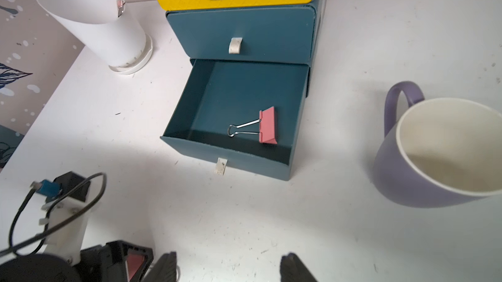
1. Put a dot at the midpoint of the pink binder clip at (266, 133) and the lilac mug at (449, 157): is the lilac mug at (449, 157) to the dot's left or right?
right
2. Camera's-eye view: which sideways move, right or left, would carry the gripper clear of the pink binder clip at (266, 133)?
left
3. Would a small pan to the right move the lilac mug at (449, 157) closer to the edge of the picture?
no
